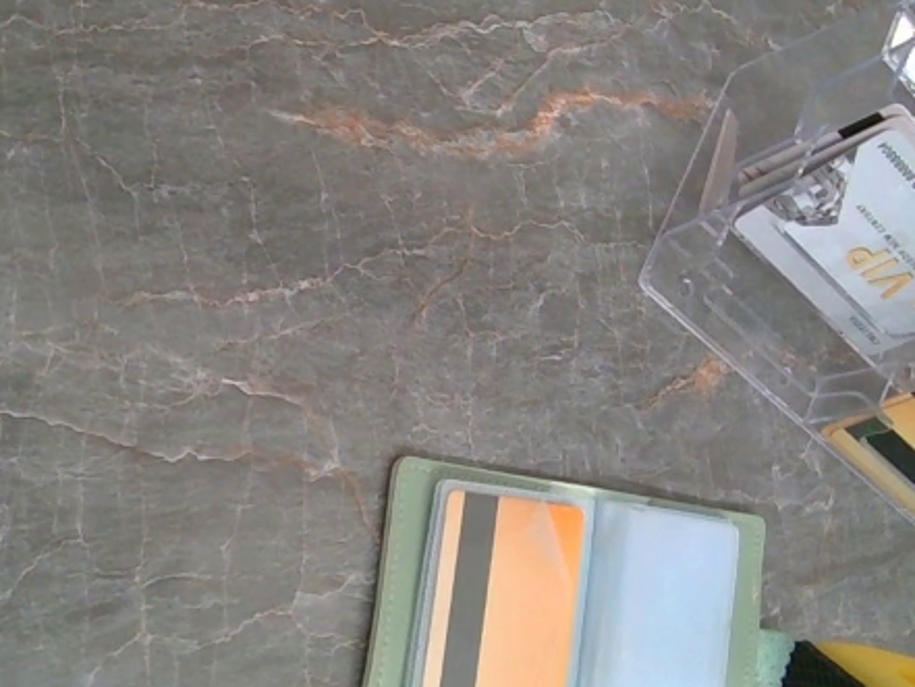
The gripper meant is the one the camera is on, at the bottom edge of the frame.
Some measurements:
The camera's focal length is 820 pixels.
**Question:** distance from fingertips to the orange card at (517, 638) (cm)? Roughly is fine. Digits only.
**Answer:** 17

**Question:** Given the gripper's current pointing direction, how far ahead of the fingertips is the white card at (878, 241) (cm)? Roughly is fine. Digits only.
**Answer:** 20

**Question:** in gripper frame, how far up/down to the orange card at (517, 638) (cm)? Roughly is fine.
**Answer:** down by 11

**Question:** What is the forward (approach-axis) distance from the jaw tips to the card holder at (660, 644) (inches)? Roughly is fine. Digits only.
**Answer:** 6

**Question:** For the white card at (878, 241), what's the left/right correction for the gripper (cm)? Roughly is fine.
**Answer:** right by 17

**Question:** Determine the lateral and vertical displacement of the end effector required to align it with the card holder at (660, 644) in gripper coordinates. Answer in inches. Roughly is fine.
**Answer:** right by 4, down by 5

